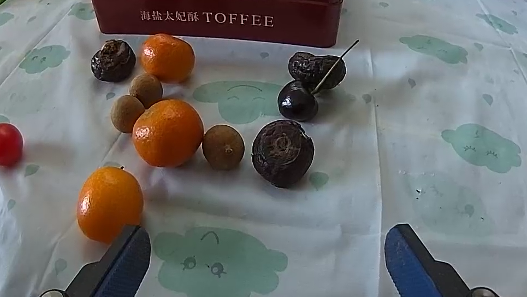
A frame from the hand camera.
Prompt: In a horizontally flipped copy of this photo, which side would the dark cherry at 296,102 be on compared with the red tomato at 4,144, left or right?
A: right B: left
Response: B

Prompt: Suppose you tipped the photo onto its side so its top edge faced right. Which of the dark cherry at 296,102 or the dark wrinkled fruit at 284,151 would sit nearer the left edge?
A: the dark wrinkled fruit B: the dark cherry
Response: A

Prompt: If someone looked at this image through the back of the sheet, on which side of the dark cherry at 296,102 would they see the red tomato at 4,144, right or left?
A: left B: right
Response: B

